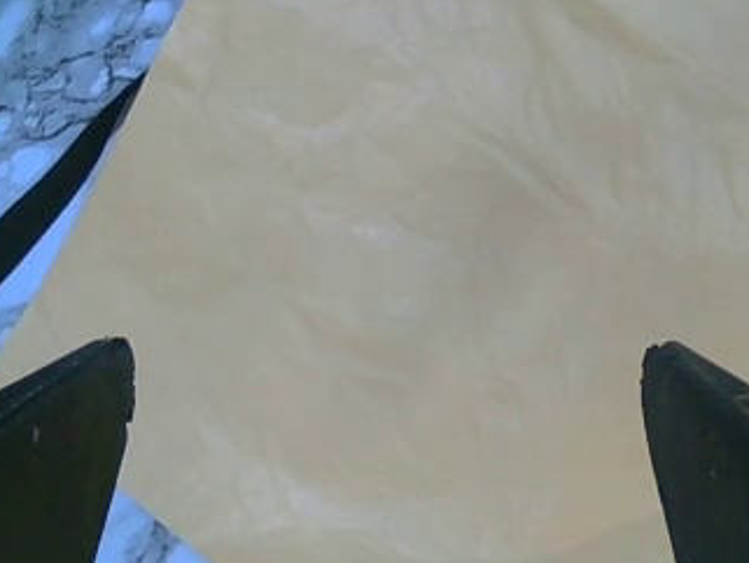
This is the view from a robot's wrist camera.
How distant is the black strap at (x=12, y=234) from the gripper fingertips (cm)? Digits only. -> 25.0
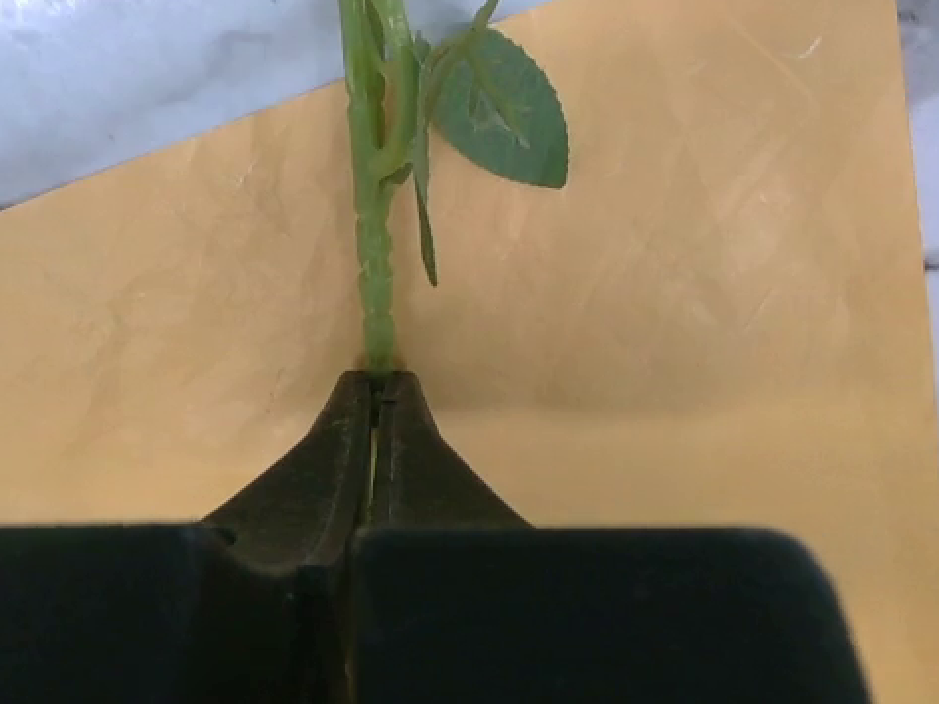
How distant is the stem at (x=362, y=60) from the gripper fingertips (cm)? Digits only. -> 6.1
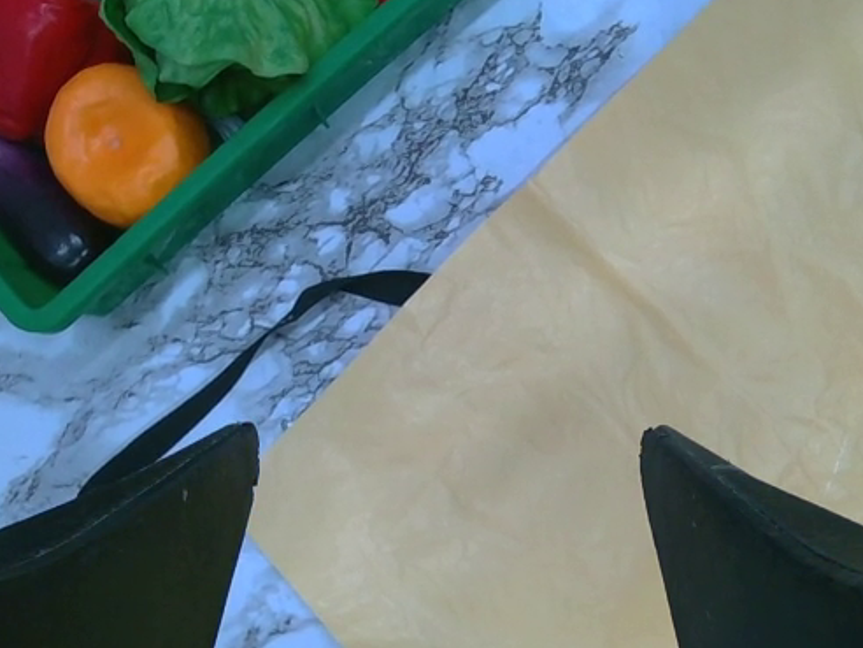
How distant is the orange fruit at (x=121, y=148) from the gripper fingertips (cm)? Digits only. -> 28.8
